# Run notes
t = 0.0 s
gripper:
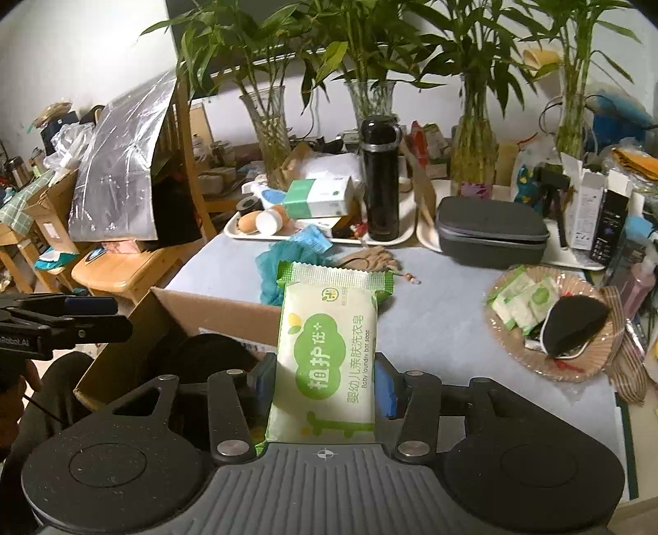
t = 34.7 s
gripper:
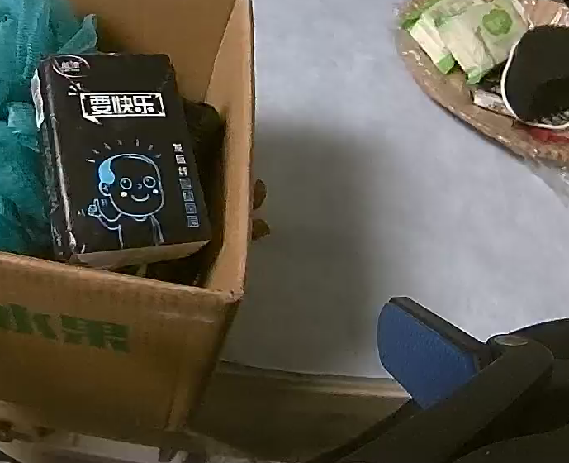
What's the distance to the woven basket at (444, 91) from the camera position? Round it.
19 inches
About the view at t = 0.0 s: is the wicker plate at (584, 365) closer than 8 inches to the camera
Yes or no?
no
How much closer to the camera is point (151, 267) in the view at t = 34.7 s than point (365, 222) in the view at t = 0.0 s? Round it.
16 inches
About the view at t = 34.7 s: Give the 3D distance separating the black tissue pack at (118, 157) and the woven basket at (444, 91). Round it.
14 inches
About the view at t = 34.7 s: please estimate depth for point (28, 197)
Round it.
9 inches
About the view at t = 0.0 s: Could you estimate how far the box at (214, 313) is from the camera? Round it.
12 inches
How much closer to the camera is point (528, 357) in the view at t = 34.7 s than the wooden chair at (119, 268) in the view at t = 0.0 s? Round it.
26 inches
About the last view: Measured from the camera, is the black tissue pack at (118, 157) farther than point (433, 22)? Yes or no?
no
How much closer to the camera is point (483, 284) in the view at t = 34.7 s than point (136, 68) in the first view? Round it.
25 inches
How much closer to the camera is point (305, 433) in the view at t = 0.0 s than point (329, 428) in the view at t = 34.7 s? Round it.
10 inches
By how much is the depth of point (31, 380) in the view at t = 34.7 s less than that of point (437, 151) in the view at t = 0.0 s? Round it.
24 inches
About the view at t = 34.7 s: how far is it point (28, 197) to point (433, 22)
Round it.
16 inches
